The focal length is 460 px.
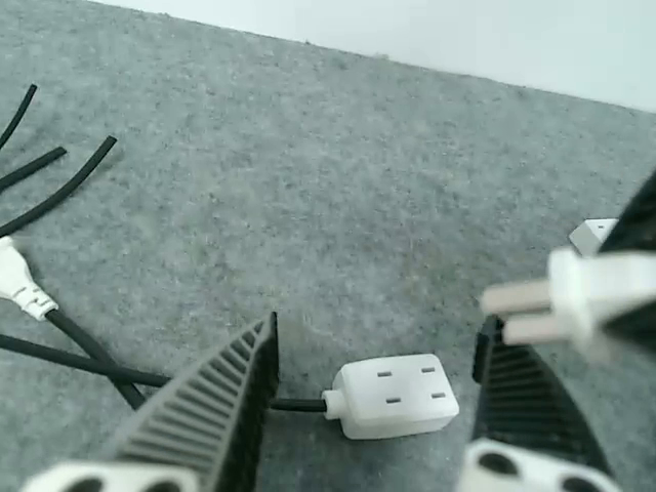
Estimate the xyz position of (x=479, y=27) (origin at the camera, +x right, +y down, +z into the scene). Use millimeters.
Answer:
(143, -205, 433)

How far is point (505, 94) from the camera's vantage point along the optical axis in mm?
470

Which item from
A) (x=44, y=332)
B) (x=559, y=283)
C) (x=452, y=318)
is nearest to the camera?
(x=559, y=283)

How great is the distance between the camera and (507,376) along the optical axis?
0.306 feet

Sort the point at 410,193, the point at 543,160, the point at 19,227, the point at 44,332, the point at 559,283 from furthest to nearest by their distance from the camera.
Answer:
the point at 543,160, the point at 410,193, the point at 19,227, the point at 44,332, the point at 559,283

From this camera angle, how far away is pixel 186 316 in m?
0.211

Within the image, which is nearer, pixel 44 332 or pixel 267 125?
pixel 44 332

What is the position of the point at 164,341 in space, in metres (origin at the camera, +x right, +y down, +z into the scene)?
(-0.069, 0.041, 0.200)

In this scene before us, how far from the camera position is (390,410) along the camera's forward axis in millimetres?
188

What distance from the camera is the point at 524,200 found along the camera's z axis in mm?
353

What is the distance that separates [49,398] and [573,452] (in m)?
0.175

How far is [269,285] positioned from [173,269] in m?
0.047

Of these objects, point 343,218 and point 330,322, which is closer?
point 330,322

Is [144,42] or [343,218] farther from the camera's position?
[144,42]

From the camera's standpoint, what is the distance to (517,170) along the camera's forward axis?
37.9cm

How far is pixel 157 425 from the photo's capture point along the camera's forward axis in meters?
0.089

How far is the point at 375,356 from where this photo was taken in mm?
225

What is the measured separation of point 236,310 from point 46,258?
0.088m

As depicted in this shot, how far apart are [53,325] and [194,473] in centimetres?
14.6

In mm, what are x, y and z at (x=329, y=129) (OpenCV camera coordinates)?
(3, -87, 345)

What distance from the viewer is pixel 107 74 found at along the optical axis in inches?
12.41

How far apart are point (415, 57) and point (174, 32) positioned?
0.221m
